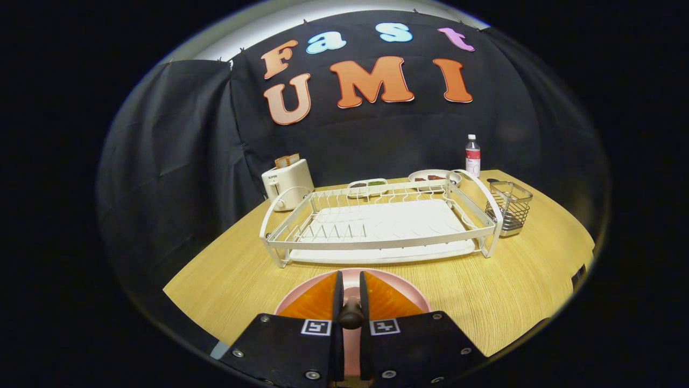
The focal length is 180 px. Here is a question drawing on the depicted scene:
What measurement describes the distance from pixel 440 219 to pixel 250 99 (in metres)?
1.104

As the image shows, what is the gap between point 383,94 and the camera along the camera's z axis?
0.631m

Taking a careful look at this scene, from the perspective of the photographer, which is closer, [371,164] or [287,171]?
[287,171]

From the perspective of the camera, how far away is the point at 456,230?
1.035ft

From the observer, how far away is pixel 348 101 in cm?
67.5

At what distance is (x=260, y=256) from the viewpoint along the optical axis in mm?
364

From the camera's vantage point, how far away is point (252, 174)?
931 mm

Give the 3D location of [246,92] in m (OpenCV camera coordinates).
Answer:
(-0.591, -0.721, 0.695)

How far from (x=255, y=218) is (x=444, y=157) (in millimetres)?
851

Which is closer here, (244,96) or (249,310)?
(249,310)

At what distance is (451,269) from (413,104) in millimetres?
737

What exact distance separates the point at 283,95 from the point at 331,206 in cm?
71.8

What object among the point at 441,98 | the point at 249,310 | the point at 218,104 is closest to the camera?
the point at 249,310

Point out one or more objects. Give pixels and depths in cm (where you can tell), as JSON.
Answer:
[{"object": "plate", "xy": [352, 276]}, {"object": "rack", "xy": [377, 243], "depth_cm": 24.9}, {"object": "spoon", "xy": [351, 312]}]

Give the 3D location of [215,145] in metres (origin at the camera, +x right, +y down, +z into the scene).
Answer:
(-0.745, -0.356, 0.728)

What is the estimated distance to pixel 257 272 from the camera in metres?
0.305

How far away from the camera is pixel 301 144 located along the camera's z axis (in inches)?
32.53

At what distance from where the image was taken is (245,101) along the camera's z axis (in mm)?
722
